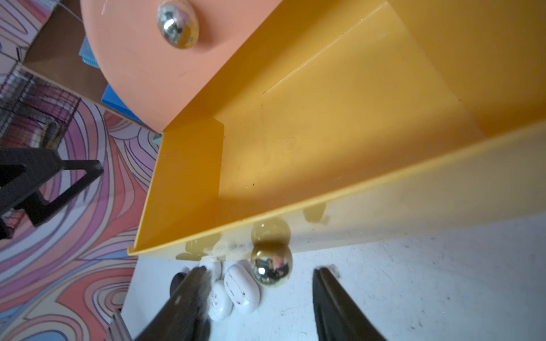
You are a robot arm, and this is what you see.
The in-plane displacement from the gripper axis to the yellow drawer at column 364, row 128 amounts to 7.1 cm to the right and 5.2 cm up.
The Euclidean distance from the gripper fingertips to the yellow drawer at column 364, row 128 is 11.3 cm.
